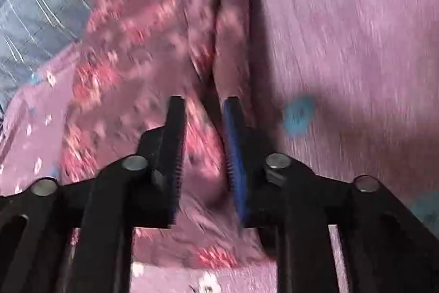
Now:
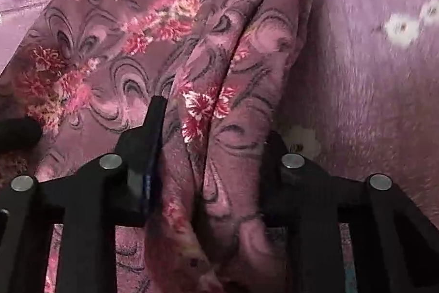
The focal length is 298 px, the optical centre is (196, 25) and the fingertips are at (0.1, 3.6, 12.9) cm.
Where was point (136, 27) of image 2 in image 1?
[140, 40]
